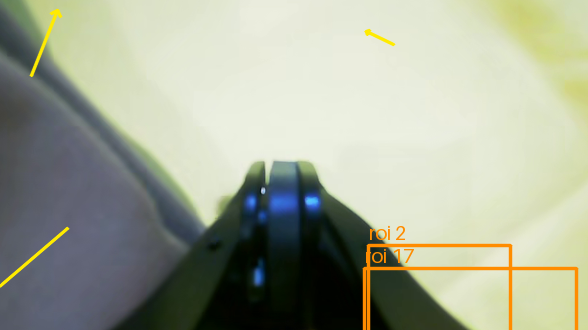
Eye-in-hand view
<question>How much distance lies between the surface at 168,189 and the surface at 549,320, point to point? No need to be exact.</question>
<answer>About 132 millimeters</answer>
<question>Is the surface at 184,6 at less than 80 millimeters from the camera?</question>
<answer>No</answer>
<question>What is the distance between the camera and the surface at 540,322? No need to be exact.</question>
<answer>About 130 millimeters</answer>
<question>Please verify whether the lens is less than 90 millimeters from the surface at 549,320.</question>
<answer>No</answer>
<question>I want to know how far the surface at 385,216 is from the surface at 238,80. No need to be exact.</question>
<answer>About 64 millimeters</answer>
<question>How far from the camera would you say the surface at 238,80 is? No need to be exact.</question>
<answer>About 128 millimeters</answer>
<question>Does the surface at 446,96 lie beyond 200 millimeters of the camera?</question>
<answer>No</answer>
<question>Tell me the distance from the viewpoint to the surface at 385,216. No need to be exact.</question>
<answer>About 129 millimeters</answer>
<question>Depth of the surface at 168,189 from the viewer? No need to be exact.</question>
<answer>About 121 millimeters</answer>
